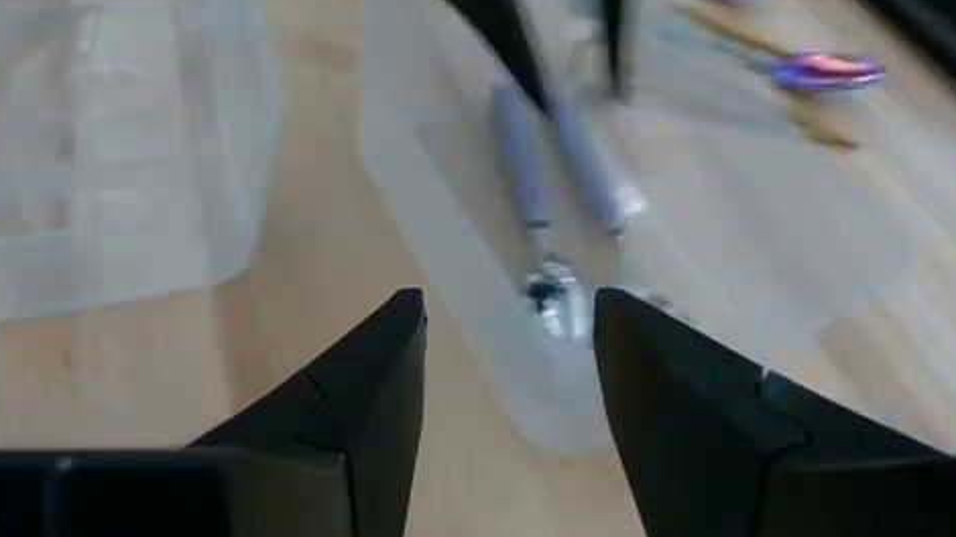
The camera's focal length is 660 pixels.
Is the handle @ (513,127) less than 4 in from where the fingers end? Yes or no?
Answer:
no
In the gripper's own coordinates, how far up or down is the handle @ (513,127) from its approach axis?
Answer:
1.2 in down
